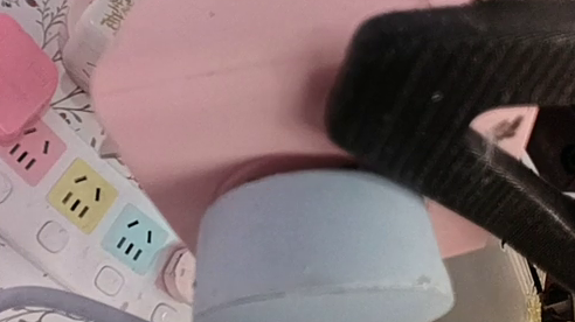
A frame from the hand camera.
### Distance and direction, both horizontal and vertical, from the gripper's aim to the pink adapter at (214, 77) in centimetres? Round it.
1 cm to the left and 7 cm up should do it.

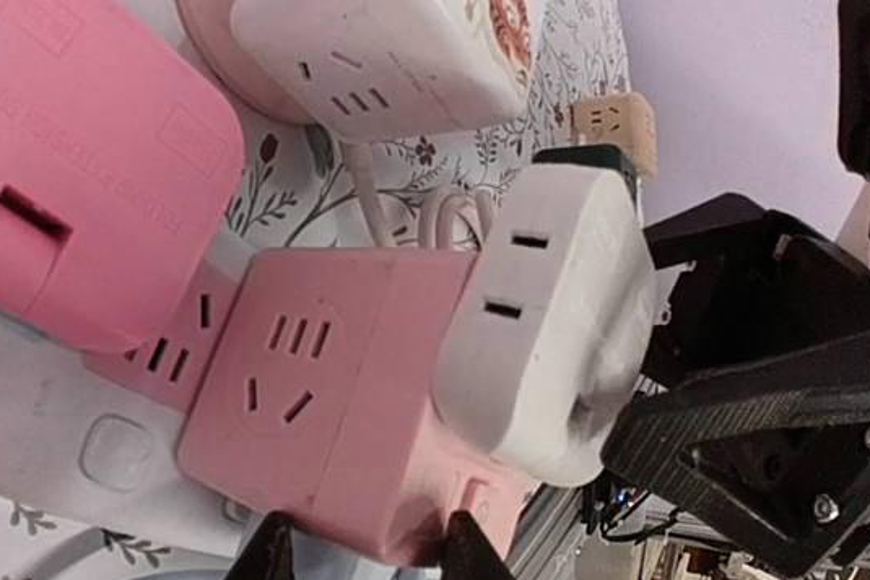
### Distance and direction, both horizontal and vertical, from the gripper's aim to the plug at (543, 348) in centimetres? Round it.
3 cm to the right and 4 cm up should do it.

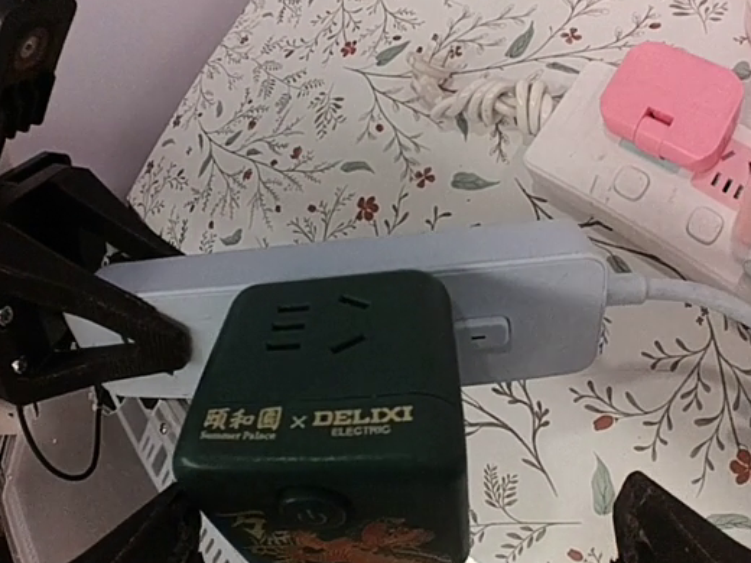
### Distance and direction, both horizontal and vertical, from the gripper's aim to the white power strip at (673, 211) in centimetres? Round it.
13 cm to the right and 2 cm up should do it.

